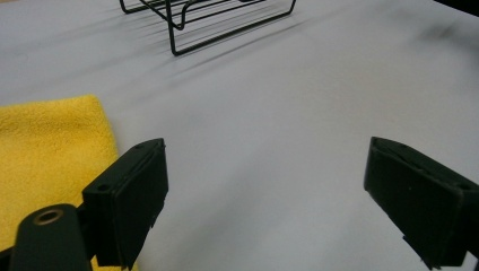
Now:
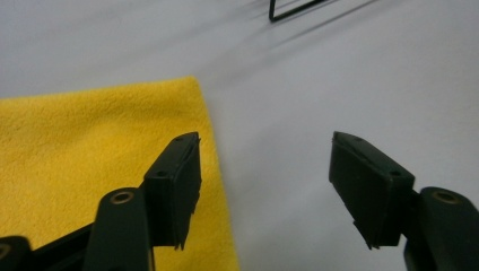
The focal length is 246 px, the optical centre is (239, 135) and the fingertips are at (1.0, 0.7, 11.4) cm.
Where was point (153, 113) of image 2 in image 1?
[50, 127]
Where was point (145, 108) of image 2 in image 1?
[42, 123]
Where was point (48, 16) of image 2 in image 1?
out of view
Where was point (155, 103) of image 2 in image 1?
[53, 117]
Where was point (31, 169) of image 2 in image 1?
out of view
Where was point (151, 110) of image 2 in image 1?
[49, 124]
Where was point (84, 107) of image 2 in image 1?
out of view
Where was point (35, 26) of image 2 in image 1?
out of view
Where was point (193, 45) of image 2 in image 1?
[101, 76]
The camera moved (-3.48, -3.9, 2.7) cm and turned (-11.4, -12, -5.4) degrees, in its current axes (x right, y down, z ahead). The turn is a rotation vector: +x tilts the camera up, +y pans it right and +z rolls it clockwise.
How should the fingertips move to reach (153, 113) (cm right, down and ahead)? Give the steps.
Same point in image 1: (50, 127)
Lens distortion: small
With the camera's turn undone = (50, 127) rotated by (11.4, 12, 5.4) degrees = (121, 67)
Shift in y = 67 - 113 = -46 px
Pixels from centre = 67 - 135 = -68 px
Depth = (focal length × move down - pixels from centre × move ahead) / shift = (246 × (-3.9) - (-68) × 2.7) / (-46) = (-959.4 - (-183.6)) / (-46) = -775.8 / (-46) = 16.9 cm
Right of the camera = (x - centre x) × depth / focal length = (153 - 239) × 16.9 / 246 = -5.9 cm
Down from the camera = (y - centre y) × depth / focal length = (113 - 135) × 16.9 / 246 = -1.5 cm
From the fingertips = (right, down, depth) - fingertips = (-5.9, -1.5, 16.9) - (1.0, 0.7, 11.4) = (-6.9, -2.2, 5.5) cm
Would closing now pinch that exact spot? no
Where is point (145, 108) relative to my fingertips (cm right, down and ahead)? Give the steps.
Same point in image 1: (42, 123)
Lens distortion: small
With the camera's turn undone = (42, 123) rotated by (11.4, 12, 5.4) degrees = (114, 63)
Shift in y = 63 - 108 = -45 px
Pixels from centre = 63 - 135 = -72 px
Depth = (focal length × move down - pixels from centre × move ahead) / shift = (246 × (-3.9) - (-72) × 2.7) / (-45) = (-959.4 - (-194.4)) / (-45) = -765 / (-45) = 17.0 cm
Right of the camera = (x - centre x) × depth / focal length = (145 - 239) × 17.0 / 246 = -6.5 cm
Down from the camera = (y - centre y) × depth / focal length = (108 - 135) × 17.0 / 246 = -1.9 cm
From the fingertips = (right, down, depth) - fingertips = (-6.5, -1.9, 17.0) - (1.0, 0.7, 11.4) = (-7.5, -2.6, 5.6) cm
Would closing now pinch that exact spot? no
